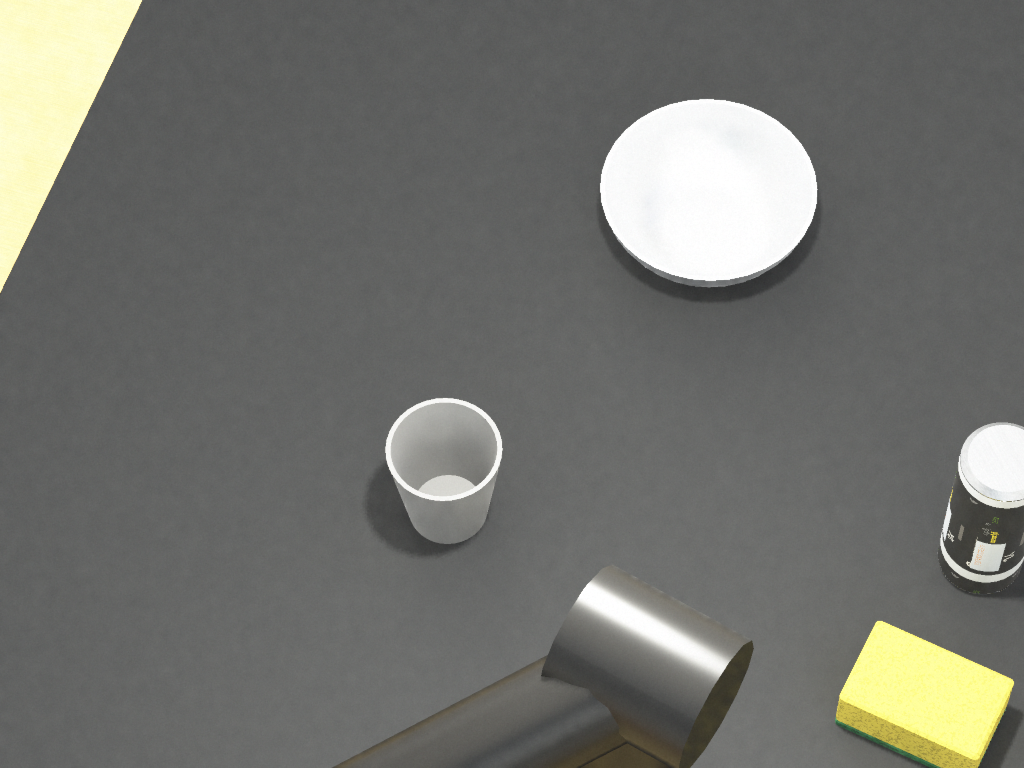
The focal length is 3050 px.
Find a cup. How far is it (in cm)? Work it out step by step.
Pixel: (445, 467)
Endpoints: (422, 535), (456, 399)
Size in the image = √((456 - 422)² + (535 - 399)²) = 140 px
Real size ≈ 9.1 cm
Depth = focal length × real size / size in the image = 3050 × 9.1 / 140 = 198.2 cm
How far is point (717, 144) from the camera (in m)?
2.053
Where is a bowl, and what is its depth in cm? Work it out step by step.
Pixel: (708, 192)
Endpoints: (601, 193), (816, 193)
Size in the image = 816 - 601 = 215 px
Real size ≈ 14.1 cm
Depth = focal length × real size / size in the image = 3050 × 14.1 / 215 = 200.0 cm
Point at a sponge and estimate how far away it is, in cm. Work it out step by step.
Pixel: (922, 700)
Endpoints: (852, 670), (994, 733)
Size in the image = √((994 - 852)² + (733 - 670)²) = 155 px
Real size ≈ 9.2 cm
Depth = focal length × real size / size in the image = 3050 × 9.2 / 155 = 181.0 cm
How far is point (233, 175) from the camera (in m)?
2.069
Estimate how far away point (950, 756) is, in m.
1.820
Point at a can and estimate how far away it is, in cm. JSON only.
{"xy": [986, 512], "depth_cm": 180.8}
